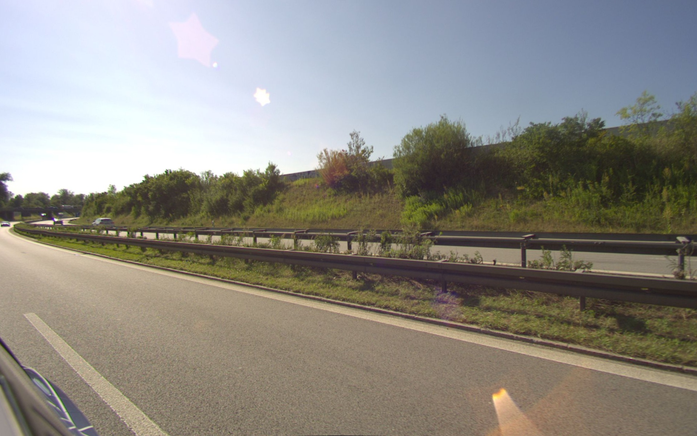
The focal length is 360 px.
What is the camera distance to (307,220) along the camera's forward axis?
110 ft

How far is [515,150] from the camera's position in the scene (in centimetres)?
2482

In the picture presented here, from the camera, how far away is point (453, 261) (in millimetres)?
6179

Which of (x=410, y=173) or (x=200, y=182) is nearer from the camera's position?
(x=410, y=173)

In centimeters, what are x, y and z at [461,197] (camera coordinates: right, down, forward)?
(817, -126, 2493)

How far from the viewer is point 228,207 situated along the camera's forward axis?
46396 millimetres

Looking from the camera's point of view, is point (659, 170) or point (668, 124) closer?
point (659, 170)

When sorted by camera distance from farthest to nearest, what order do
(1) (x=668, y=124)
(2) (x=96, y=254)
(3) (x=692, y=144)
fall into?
1. (1) (x=668, y=124)
2. (3) (x=692, y=144)
3. (2) (x=96, y=254)

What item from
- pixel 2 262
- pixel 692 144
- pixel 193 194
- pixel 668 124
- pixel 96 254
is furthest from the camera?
pixel 193 194

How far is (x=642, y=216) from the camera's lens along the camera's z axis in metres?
17.5

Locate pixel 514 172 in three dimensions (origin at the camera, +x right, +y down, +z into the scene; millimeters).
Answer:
(11942, -3029, 25287)

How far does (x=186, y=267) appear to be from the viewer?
11.0m

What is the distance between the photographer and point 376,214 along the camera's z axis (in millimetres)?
29124

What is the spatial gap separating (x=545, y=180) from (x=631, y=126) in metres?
7.02

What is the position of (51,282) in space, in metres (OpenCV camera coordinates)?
(-7.57, 1.65, 9.41)

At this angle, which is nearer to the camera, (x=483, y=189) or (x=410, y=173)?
(x=483, y=189)

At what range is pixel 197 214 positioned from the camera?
52.5m

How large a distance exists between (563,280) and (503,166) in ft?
75.9

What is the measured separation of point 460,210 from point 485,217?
2006mm

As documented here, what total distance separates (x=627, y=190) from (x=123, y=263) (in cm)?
2391

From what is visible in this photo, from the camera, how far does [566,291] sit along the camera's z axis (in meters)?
4.64

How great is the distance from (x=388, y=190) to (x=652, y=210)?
18080 millimetres

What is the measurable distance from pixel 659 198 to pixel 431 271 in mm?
18883
